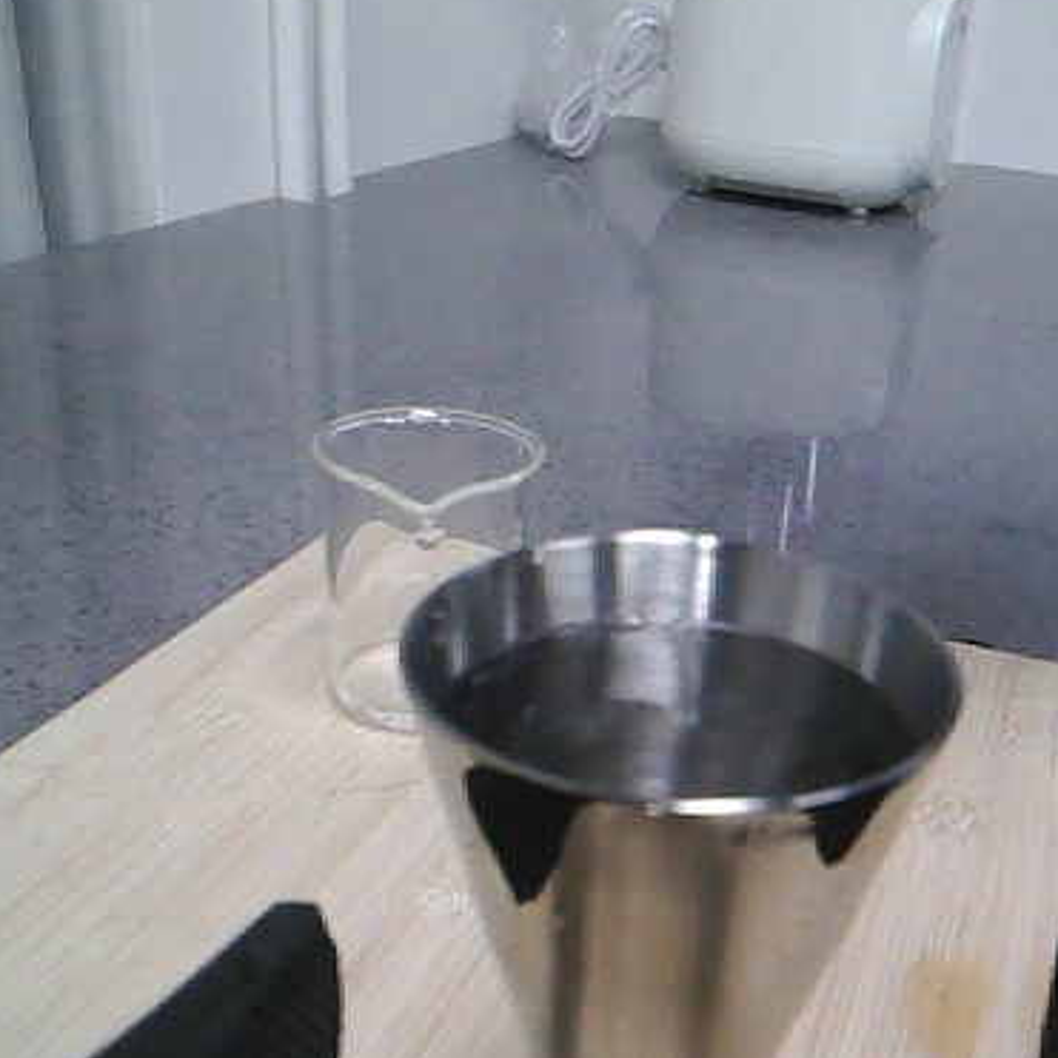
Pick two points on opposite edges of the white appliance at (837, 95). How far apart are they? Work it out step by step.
Physical span ≈ 20.9 cm
Endpoints: (668, 95), (956, 95)
Apparent span = 956 - 668 = 288 px
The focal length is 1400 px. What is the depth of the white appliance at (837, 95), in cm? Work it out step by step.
Depth = focal length * physical span / apparent span = 1400 * 20.9 / 288 = 101.6 cm
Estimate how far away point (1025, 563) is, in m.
0.483
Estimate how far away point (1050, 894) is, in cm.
28.5
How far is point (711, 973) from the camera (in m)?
0.115
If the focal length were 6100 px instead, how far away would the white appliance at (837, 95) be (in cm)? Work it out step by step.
Depth = focal length * physical span / apparent span = 6100 * 20.9 / 288 = 442.7 cm
